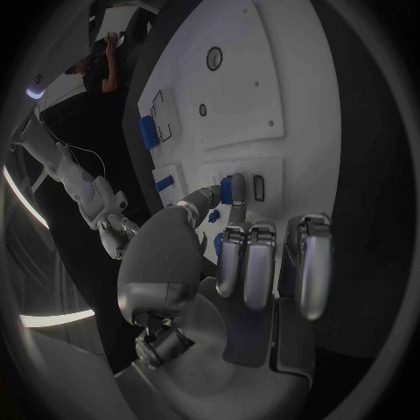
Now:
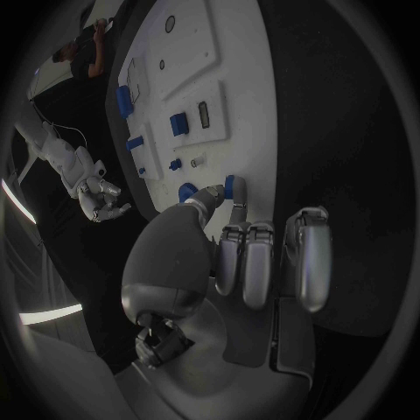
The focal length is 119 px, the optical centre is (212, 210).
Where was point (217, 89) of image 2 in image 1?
[280, 170]
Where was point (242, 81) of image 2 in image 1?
[306, 167]
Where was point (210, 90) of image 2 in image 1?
[271, 167]
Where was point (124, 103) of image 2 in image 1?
[149, 137]
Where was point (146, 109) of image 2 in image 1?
[177, 149]
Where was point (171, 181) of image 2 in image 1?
[204, 225]
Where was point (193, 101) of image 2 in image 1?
[248, 170]
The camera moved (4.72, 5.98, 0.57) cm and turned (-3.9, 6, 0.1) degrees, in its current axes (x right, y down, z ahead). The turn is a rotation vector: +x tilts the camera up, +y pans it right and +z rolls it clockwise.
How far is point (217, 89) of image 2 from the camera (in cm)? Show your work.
Match in image 1: (280, 170)
Lens distortion: too large to triangulate
Depth ≈ 9.5 cm
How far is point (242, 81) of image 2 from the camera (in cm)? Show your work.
Match in image 1: (306, 167)
Lens distortion: too large to triangulate
Depth ≈ 8.5 cm
